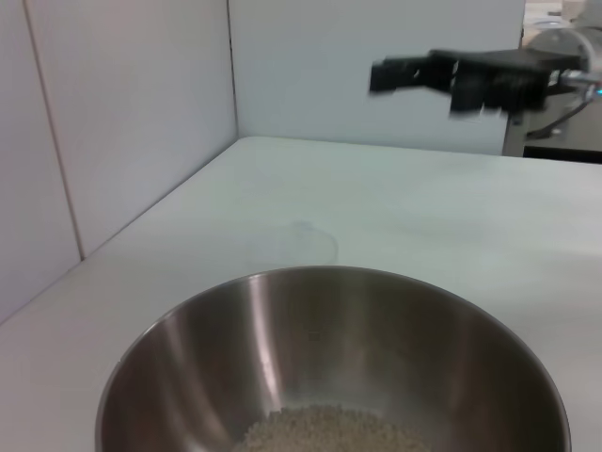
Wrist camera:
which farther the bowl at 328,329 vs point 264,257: point 264,257
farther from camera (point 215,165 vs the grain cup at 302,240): point 215,165
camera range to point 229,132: 0.882 m
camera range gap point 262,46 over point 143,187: 0.164 m
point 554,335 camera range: 0.458 m
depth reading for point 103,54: 0.574 m
